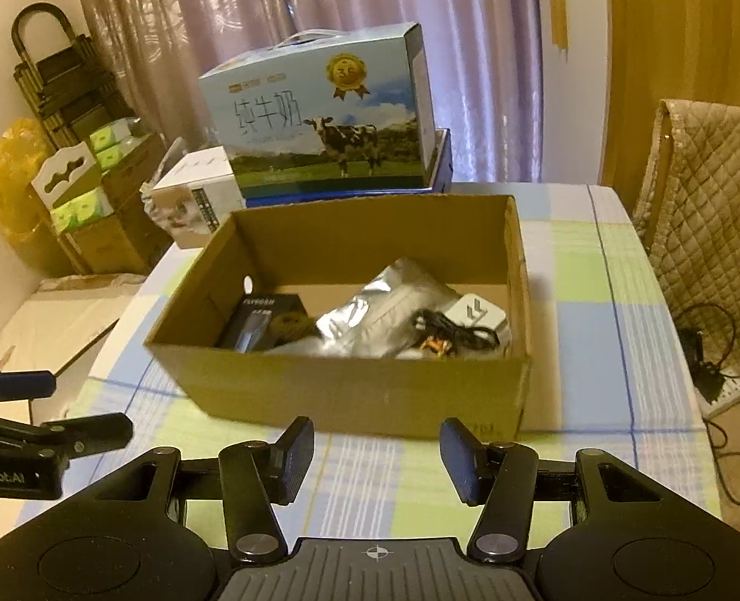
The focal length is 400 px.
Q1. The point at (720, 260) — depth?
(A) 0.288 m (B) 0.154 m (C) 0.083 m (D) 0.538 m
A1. (D)

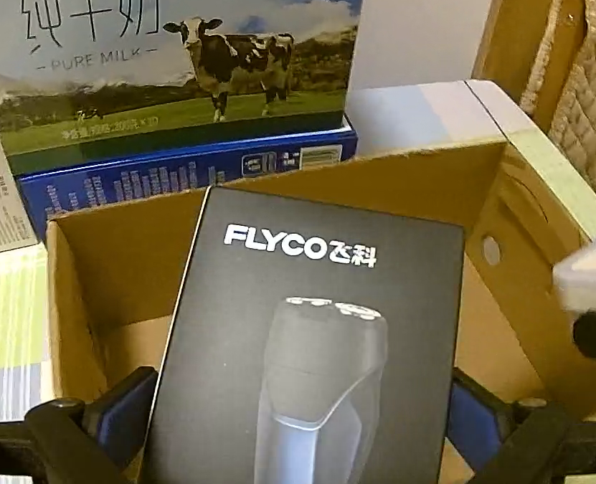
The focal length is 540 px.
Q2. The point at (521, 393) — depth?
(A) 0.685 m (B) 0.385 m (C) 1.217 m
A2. (B)

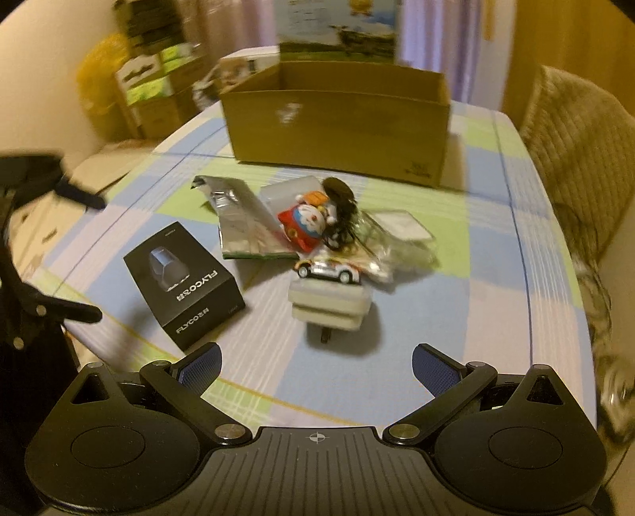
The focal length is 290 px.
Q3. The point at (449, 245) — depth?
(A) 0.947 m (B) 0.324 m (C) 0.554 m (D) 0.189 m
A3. (B)

